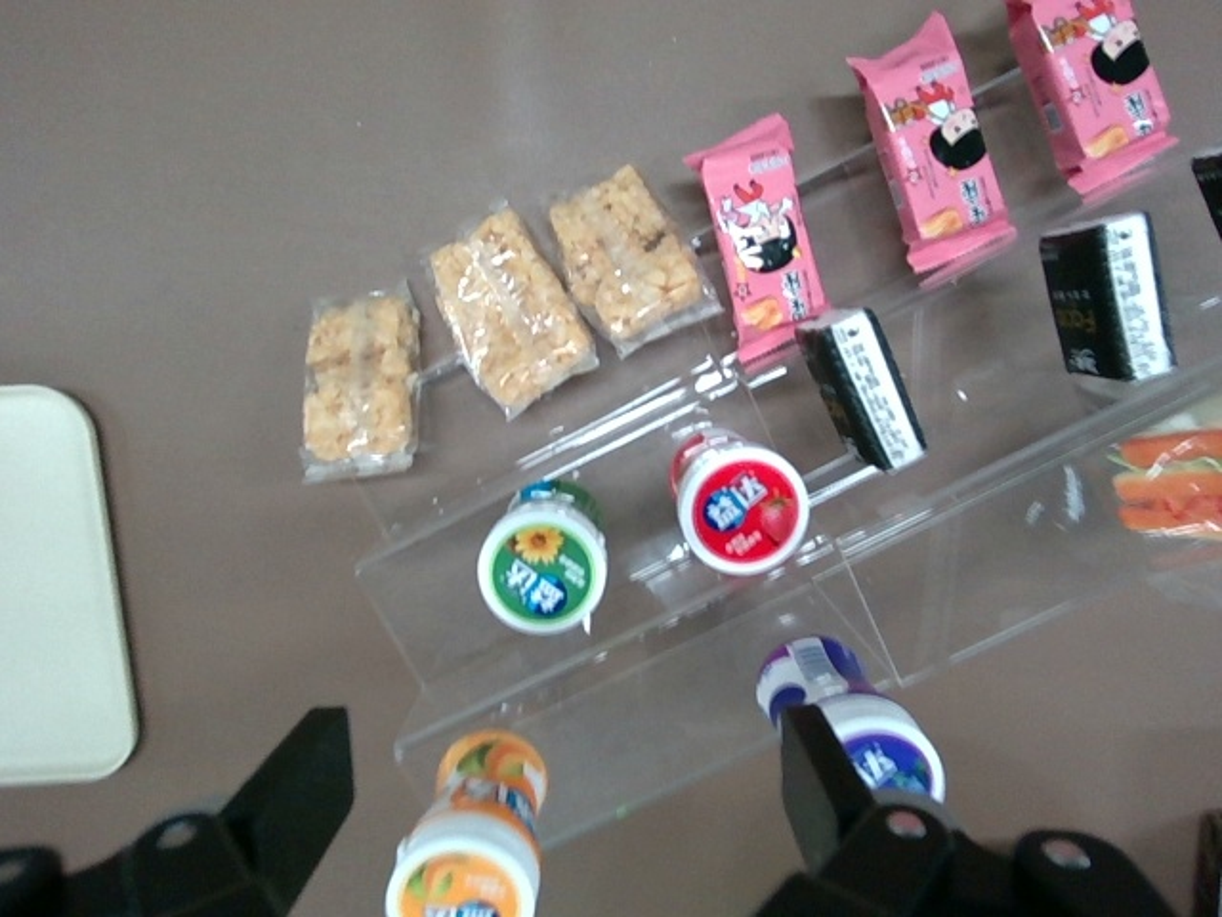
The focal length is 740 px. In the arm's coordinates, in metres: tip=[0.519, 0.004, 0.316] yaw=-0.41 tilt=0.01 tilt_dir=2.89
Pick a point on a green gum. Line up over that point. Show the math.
Green gum: at (545, 556)
Going straight down, the gripper lands at: (601, 534)
Offset right in the picture ≈ -0.024 m
Offset up in the picture ≈ -0.008 m
Picture right, in the arm's axes = (cos(yaw), sin(yaw)) = (cos(-0.41), sin(-0.41)) = (0.917, -0.399)
Picture up, in the arm's axes = (-sin(yaw), cos(yaw)) = (0.399, 0.917)
Move = offset right * picture right + offset up * picture up = -0.024 * (0.917, -0.399) + (-0.008) * (0.399, 0.917) = (-0.025, 0.002) m
Target = tip + move = (0.519, 0.004) + (-0.025, 0.002) = (0.494, 0.006) m
Distance to move = sqrt((-0.025)^2 + 0.002^2) = 0.025 m
Lined up before the move (within 0.02 m)? 0.025 >= 0.02, so no
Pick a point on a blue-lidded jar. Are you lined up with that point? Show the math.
Blue-lidded jar: at (869, 738)
Going straight down, the gripper lands at: (601, 534)
Offset right in the picture ≈ 0.096 m
Offset up in the picture ≈ -0.063 m
Picture right, in the arm's axes = (cos(yaw), sin(yaw)) = (cos(-0.41), sin(-0.41)) = (0.917, -0.399)
Picture up, in the arm's axes = (-sin(yaw), cos(yaw)) = (0.399, 0.917)
Move = offset right * picture right + offset up * picture up = 0.096 * (0.917, -0.399) + (-0.063) * (0.399, 0.917) = (0.063, -0.096) m
Target = tip + move = (0.519, 0.004) + (0.063, -0.096) = (0.582, -0.092) m
Distance to move = sqrt(0.063^2 + (-0.096)^2) = 0.115 m
Lined up (within 0.02 m)? 0.115 >= 0.02, so no
